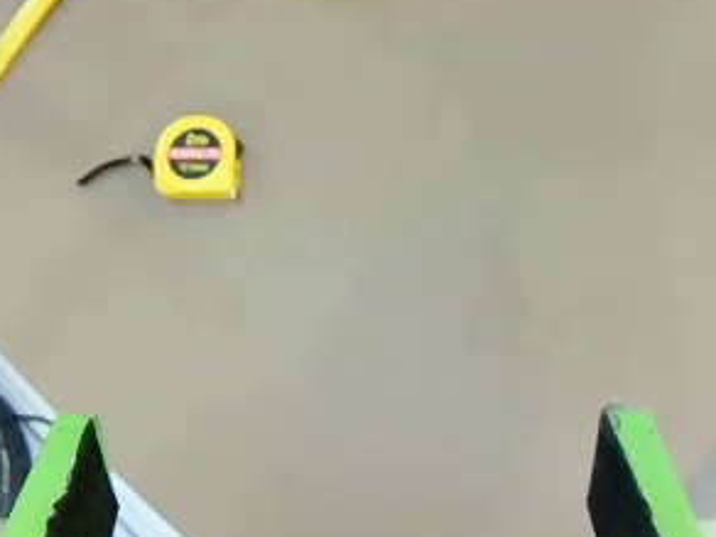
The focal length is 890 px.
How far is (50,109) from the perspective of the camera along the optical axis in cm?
65.4

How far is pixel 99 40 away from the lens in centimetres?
66.3

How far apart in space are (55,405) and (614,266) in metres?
0.393

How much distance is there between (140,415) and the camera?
0.591 meters

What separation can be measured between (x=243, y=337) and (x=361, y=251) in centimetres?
9.8

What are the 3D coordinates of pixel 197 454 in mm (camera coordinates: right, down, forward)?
(-106, 125, 580)

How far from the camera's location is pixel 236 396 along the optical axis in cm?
58.5

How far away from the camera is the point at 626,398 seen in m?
0.551

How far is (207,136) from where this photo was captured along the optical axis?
609 mm

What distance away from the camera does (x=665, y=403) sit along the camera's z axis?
54.6cm

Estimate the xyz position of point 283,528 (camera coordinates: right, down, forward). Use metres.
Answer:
(-0.048, 0.169, 0.561)

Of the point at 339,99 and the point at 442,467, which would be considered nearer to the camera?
the point at 442,467

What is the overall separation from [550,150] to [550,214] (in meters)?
0.045

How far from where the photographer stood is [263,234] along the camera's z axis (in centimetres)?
60.8

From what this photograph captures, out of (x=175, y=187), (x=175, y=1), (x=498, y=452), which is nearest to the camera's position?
(x=498, y=452)

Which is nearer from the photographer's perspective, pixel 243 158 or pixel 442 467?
pixel 442 467

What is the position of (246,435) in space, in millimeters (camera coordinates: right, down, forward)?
(-73, 111, 578)

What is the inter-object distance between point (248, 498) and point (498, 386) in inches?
6.97

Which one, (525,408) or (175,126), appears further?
(175,126)

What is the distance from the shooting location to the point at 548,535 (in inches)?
21.21

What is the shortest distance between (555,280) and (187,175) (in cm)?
25.8

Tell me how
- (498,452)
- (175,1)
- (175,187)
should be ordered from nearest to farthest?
(498,452) → (175,187) → (175,1)

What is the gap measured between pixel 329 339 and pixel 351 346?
0.015 m
